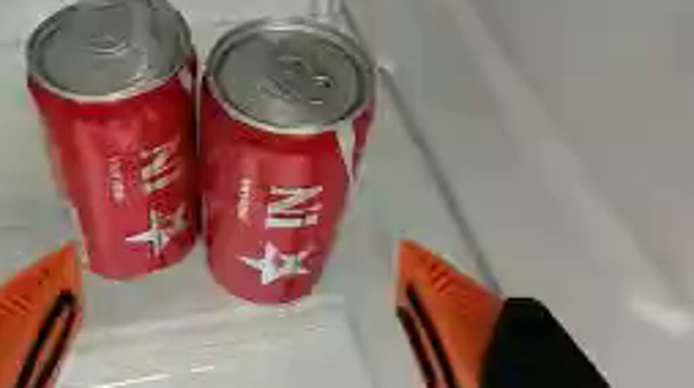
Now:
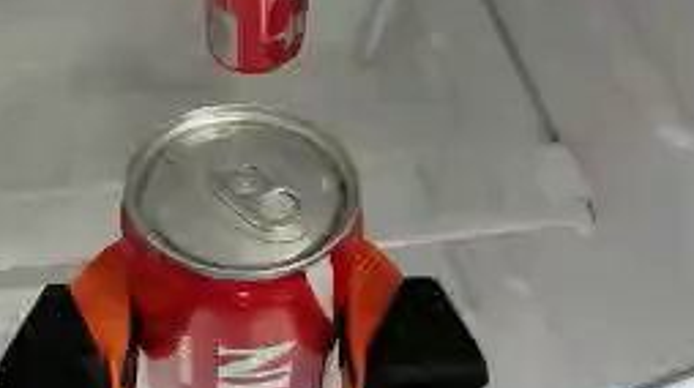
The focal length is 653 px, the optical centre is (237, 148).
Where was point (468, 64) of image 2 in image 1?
[387, 199]
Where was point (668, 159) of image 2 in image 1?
[652, 350]
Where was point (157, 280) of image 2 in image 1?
moved
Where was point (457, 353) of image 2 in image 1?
moved
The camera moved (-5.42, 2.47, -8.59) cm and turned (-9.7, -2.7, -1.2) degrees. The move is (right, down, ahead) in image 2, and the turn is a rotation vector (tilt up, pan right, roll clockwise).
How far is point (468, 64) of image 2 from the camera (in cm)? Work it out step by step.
In image 1: (387, 199)
Lens distortion: small
Without the rotation = (387, 199) rotated by (9.7, 2.7, 1.2) degrees = (420, 92)
Shift in x = 420 - 468 = -48 px
Pixels from centre = 420 - 237 = 183 px
Depth = (focal length * move right - pixels from centre * move ahead) / shift = (653 * (-5.42) - 183 * (-8.59)) / (-48) = (-3539.26 - (-1571.97)) / (-48) = -1967.29 / (-48) = 41.0 cm
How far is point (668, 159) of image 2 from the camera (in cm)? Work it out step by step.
In image 1: (652, 350)
Lens distortion: small
Without the rotation = (652, 350) rotated by (9.7, 2.7, 1.2) degrees = (676, 247)
Shift in y = 247 - 159 = 88 px
Pixels from centre = 247 - 148 = 99 px
Depth = (focal length * move down - pixels from centre * move ahead) / shift = (653 * 2.47 - 99 * (-8.59)) / 88 = (1612.91 - (-850.41)) / 88 = 2463.32 / 88 = 28.0 cm
